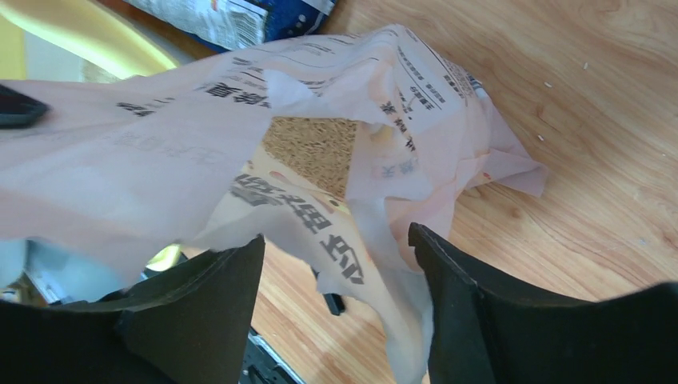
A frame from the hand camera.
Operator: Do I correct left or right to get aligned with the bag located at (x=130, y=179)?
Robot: I'd say left.
